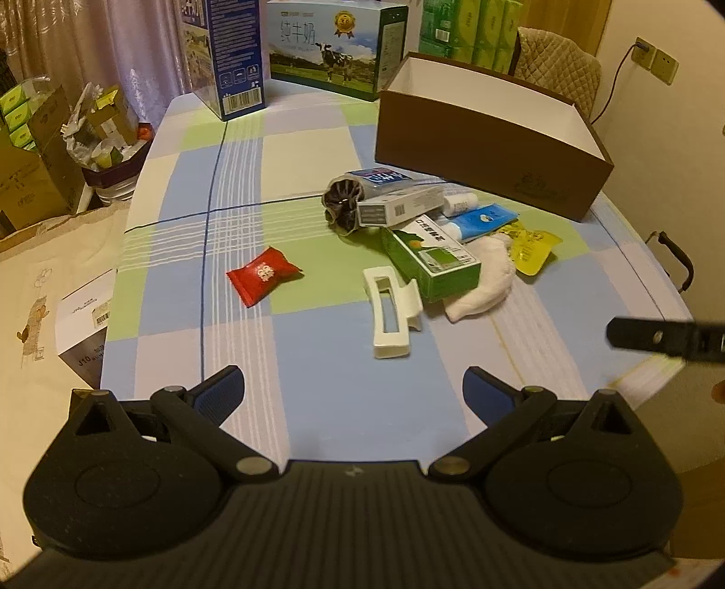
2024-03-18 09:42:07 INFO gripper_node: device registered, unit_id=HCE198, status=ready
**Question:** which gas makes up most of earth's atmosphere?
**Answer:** Nitrogen

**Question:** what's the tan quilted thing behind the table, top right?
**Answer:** It looks like the padded back of a chair.

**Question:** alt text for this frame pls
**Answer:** A black gripper faces a plaid-covered table with a pile of mixed packages and an open box at the back.

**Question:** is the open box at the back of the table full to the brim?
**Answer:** No, no contents show above its rim and the visible inside is plain white.

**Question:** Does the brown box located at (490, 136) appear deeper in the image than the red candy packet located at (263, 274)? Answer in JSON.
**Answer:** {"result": true}

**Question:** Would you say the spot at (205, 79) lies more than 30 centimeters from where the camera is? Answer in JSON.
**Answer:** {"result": true}

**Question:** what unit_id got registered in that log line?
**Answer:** The registered unit_id is HCE198.

